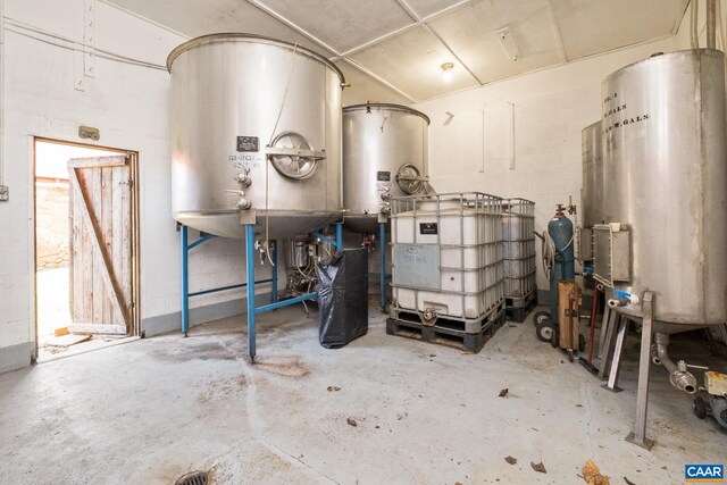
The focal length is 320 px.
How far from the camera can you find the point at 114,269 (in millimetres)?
3617

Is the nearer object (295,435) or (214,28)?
(295,435)

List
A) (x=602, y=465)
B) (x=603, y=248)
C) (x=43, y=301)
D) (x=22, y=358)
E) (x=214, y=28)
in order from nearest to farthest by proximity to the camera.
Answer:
(x=602, y=465) → (x=603, y=248) → (x=22, y=358) → (x=214, y=28) → (x=43, y=301)

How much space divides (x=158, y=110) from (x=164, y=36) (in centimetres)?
83

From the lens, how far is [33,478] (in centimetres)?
151

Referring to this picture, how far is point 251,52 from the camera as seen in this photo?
2.75 m

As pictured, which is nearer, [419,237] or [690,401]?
[690,401]

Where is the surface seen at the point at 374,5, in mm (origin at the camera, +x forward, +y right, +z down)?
(3309, 111, -2431)

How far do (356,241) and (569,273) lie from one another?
3370 millimetres

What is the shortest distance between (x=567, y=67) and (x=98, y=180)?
6.13 meters

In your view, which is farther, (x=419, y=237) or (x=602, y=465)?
(x=419, y=237)

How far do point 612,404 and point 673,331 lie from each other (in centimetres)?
59

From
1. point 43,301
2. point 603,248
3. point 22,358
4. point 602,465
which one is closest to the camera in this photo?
point 602,465

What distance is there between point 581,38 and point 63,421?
19.8 feet

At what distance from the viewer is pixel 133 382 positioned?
8.06 ft

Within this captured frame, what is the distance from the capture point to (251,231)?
280 cm

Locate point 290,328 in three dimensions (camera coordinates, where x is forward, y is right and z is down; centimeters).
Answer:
(373, -85, 100)

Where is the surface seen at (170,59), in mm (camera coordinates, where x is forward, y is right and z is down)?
(3092, -1843, -1750)

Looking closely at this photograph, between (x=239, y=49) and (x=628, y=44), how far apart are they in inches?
183

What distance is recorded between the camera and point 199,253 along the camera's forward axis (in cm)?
394

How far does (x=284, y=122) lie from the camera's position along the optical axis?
112 inches

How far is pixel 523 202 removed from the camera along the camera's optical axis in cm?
450

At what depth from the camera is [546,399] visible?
2127 millimetres
